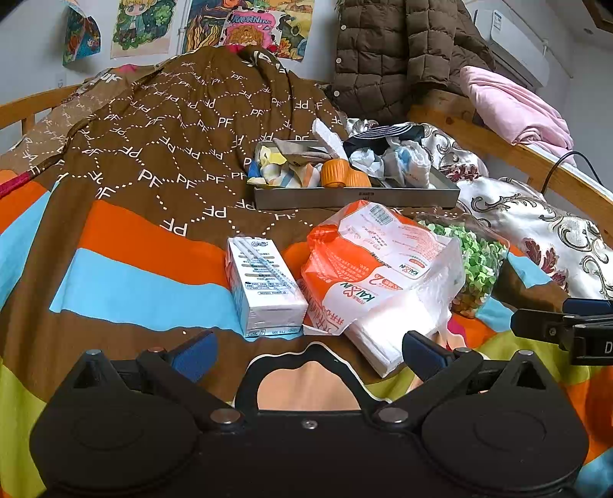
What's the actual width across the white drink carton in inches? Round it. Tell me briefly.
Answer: About 2 inches.
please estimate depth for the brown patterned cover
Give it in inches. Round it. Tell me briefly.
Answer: I'd estimate 17 inches.
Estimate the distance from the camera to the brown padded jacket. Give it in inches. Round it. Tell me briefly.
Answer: About 28 inches.
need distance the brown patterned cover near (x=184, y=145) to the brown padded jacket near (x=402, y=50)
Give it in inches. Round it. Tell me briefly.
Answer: approx 31 inches
